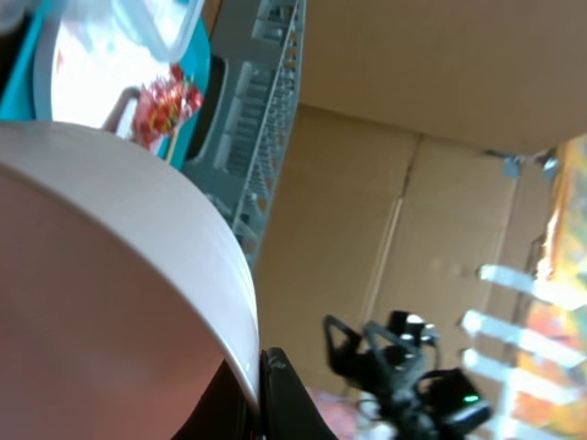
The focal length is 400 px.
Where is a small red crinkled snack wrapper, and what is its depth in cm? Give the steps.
Location: (171, 97)
Edges: (142, 87), (177, 128)
Size in pixels = √((177 − 142)² + (128 − 87)²) = 54 px
Actual size ≈ 4.7 cm
Distance = focal length × actual size ÷ size in pixels = 400 × 4.7 ÷ 54 = 34.8 cm
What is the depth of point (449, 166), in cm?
116.5
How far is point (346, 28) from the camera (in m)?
0.750
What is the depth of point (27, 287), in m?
0.128
